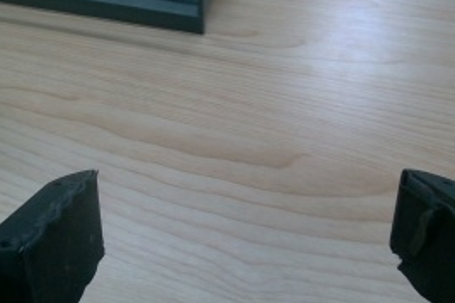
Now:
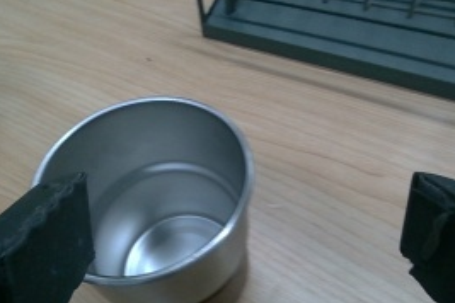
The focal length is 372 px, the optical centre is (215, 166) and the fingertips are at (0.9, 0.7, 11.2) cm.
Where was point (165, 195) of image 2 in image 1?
out of view
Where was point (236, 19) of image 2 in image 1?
out of view
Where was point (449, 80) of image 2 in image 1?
[150, 8]
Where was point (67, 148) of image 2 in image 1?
out of view
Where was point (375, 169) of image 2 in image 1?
[72, 94]
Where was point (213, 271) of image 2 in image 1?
out of view
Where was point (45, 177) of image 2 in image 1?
out of view
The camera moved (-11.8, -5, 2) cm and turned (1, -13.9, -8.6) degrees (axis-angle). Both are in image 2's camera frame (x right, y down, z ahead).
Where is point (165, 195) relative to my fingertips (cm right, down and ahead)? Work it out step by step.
In image 1: out of view, so can't triangulate
Estimated depth ≈ 19.4 cm
Right of the camera = (x - centre x) · depth / focal length = (165 - 215) · 19.4 / 372 = -2.6 cm
Down from the camera = (y - centre y) · depth / focal length = (195 - 166) · 19.4 / 372 = 1.5 cm
From the fingertips = (right, down, depth) - fingertips = (-2.6, 1.5, 19.4) - (0.9, 0.7, 11.2) = (-3.5, 0.8, 8.2) cm
Would the fingertips close on that exact spot? no
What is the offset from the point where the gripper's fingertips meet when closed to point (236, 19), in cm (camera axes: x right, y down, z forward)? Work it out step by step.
In image 1: out of view, so can't triangulate
Estimated depth ≈ 30.2 cm
Right of the camera = (x - centre x) · depth / focal length = (236 - 215) · 30.2 / 372 = 1.7 cm
Down from the camera = (y - centre y) · depth / focal length = (19 - 166) · 30.2 / 372 = -11.9 cm
From the fingertips = (right, down, depth) - fingertips = (1.7, -11.9, 30.2) - (0.9, 0.7, 11.2) = (0.8, -12.6, 19.0) cm
Would the fingertips close on that exact spot? no
